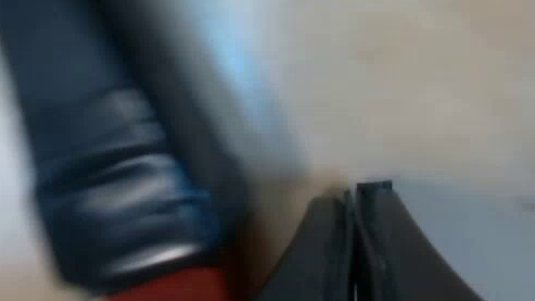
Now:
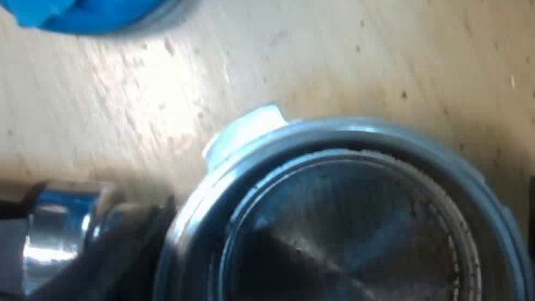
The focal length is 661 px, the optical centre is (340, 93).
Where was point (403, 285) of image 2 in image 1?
out of view
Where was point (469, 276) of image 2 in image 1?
out of view
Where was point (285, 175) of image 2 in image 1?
out of view
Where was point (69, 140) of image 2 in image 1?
out of view
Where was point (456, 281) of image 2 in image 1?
out of view
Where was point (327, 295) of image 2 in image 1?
out of view
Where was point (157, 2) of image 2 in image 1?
out of view
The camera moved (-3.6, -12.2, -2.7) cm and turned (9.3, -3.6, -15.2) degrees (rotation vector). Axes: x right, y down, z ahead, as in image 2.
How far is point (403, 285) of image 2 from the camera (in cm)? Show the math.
Same point in image 1: out of view, so can't triangulate
Estimated depth ≈ 11.8 cm
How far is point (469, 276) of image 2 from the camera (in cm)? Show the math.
Same point in image 1: out of view, so can't triangulate
Estimated depth ≈ 11.4 cm
